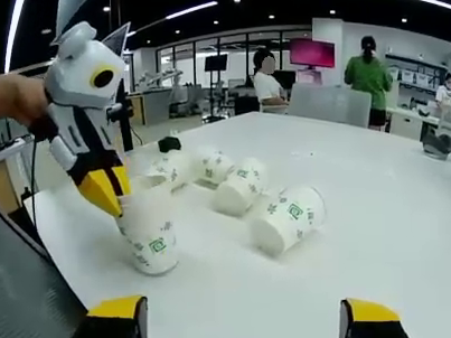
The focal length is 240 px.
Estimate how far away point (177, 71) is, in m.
4.67
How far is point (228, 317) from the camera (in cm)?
20.2
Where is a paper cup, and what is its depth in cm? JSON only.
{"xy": [234, 196], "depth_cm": 33.9}
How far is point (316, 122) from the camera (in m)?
1.07
